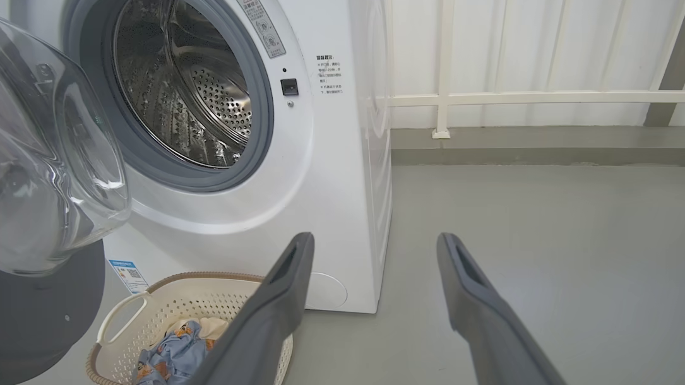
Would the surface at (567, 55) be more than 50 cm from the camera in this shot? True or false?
True.

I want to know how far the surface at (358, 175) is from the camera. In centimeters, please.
Approx. 45.2 cm.

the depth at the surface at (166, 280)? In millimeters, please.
Approx. 600 mm.

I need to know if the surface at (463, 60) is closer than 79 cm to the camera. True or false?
False.

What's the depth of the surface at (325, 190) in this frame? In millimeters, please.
Approx. 479 mm.

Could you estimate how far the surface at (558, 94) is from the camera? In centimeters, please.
Approx. 106.9 cm.

